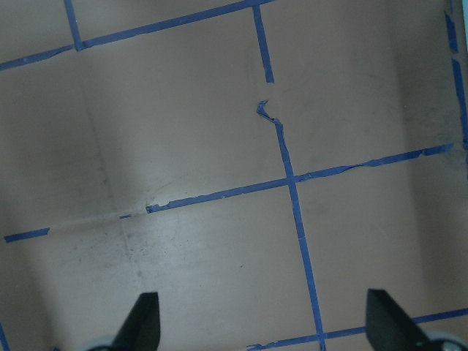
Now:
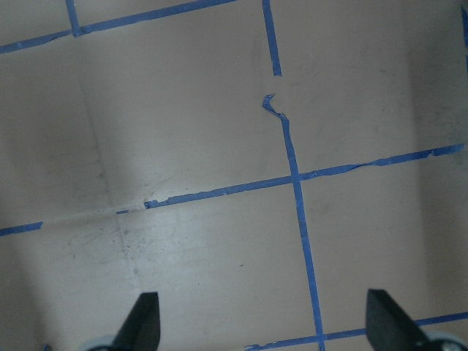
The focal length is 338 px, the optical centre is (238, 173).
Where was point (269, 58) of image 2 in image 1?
[262, 66]
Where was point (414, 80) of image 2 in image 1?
[402, 83]
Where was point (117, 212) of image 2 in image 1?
[120, 217]
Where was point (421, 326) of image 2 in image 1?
[420, 324]
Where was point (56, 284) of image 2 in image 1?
[63, 288]
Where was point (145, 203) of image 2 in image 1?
[147, 208]
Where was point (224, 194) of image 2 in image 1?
[223, 197]
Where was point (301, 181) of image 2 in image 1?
[296, 183]
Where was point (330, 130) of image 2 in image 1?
[322, 133]
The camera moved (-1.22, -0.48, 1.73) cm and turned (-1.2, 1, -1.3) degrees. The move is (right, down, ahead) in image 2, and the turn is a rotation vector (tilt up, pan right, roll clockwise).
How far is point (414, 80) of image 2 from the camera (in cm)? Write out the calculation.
Same point in image 1: (402, 83)
Lens distortion: small
Without the rotation = (402, 83) rotated by (1.2, -1, 1.3) degrees = (398, 80)
Parallax in x = 398 - 414 = -16 px
Pixels from centre = 398 - 238 = 160 px
Depth = (focal length · move right - pixels from centre · move ahead) / parallax = (338 · (-1.22) - 160 · 1.73) / (-16) = (-412.36 - 276.8) / (-16) = -689.16 / (-16) = 43.1 cm
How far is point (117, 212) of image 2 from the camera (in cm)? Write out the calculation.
Same point in image 1: (120, 217)
Lens distortion: small
Without the rotation = (120, 217) rotated by (1.2, -1, 1.3) degrees = (113, 207)
Parallax in y = 207 - 212 = -5 px, too small to triangulate
Depth by eye ≈ 46.9 cm
